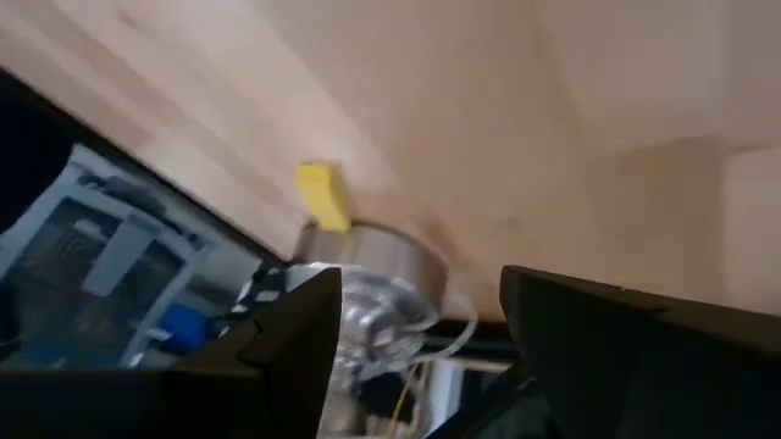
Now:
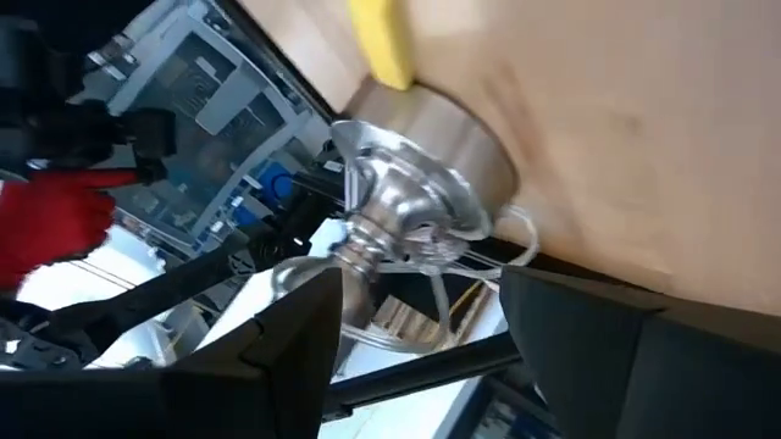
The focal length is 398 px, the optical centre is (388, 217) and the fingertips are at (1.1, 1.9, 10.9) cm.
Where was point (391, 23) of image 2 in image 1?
[334, 190]
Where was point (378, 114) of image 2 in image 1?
[327, 253]
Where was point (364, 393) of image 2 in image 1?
out of view
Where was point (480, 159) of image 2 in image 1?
[413, 265]
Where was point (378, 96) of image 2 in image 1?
[323, 240]
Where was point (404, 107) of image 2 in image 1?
[347, 243]
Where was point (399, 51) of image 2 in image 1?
[341, 207]
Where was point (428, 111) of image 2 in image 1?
[367, 241]
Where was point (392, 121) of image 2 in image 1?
[340, 256]
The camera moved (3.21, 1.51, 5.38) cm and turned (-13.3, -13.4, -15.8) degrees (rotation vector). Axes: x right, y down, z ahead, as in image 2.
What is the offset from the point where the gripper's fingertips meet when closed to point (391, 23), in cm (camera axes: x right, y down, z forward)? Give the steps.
In image 1: (334, 190)
Lens distortion: small
Without the rotation = (334, 190) rotated by (13.3, 13.4, 15.8) degrees = (449, 93)
Disparity in y = 93 - 23 = 70 px
Pixels from centre = 93 - 217 = -124 px
Depth = (focal length · move down - pixels from centre · move ahead) / disparity = (398 · 1.51 - (-124) · 5.38) / 70 = (600.98 - (-667.12)) / 70 = 1268.1 / 70 = 18.1 cm
Right of the camera = (x - centre x) · depth / focal length = (391 - 388) · 18.1 / 398 = 0.1 cm
Down from the camera = (y - centre y) · depth / focal length = (23 - 217) · 18.1 / 398 = -8.8 cm
Offset = (right, down, depth) - fingertips = (0.1, -8.8, 18.1) - (1.1, 1.9, 10.9) = (-1.0, -10.7, 7.2) cm
Is that point where the fingertips would close? no
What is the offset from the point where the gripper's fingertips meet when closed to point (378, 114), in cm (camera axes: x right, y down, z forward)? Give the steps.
In image 1: (327, 253)
Lens distortion: small
Without the rotation = (327, 253) rotated by (13.3, 13.4, 15.8) degrees = (425, 156)
Disparity in x = 425 - 378 = 47 px
Pixels from centre = 425 - 388 = 37 px
Depth = (focal length · move right - pixels from centre · move ahead) / disparity = (398 · 3.21 - 37 · 5.38) / 47 = (1277.58 - 199.06) / 47 = 1078.52 / 47 = 22.9 cm
Right of the camera = (x - centre x) · depth / focal length = (378 - 388) · 22.9 / 398 = -0.6 cm
Down from the camera = (y - centre y) · depth / focal length = (114 - 217) · 22.9 / 398 = -5.9 cm
Offset = (right, down, depth) - fingertips = (-0.6, -5.9, 22.9) - (1.1, 1.9, 10.9) = (-1.7, -7.8, 12.0) cm
Is that point where the fingertips would close? no
